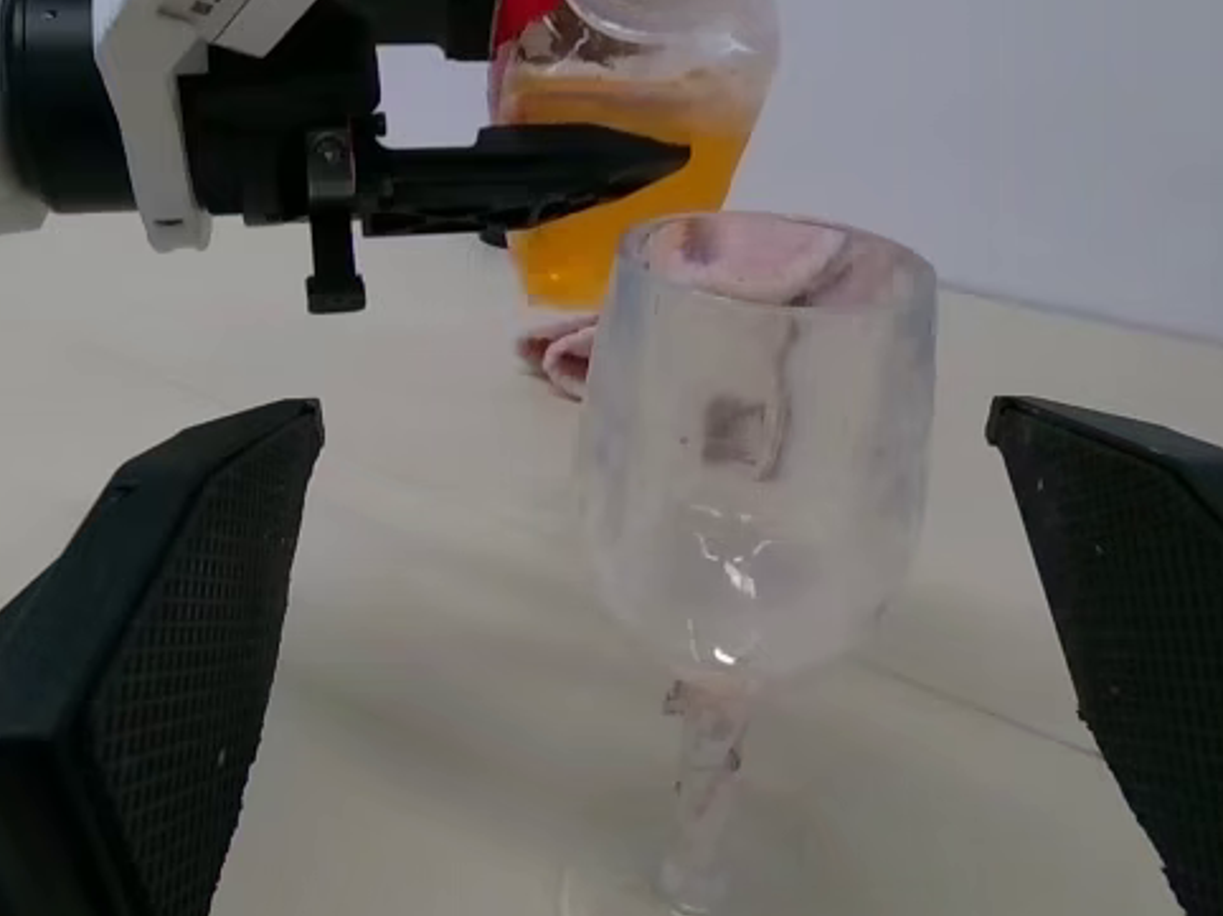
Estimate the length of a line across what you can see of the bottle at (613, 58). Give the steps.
Real span ≈ 6.3 cm
Opposite edges: (493, 58), (775, 58)
Apparent span = 775 - 493 = 282 px
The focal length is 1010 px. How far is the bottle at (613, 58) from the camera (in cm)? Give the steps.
Depth = focal length · real span / apparent span = 1010 · 6.3 / 282 = 22.6 cm
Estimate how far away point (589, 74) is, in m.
0.219
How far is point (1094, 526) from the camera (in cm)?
8.6
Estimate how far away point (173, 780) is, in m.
0.066
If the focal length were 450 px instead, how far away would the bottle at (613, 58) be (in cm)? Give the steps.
Depth = focal length · real span / apparent span = 450 · 6.3 / 282 = 10.1 cm
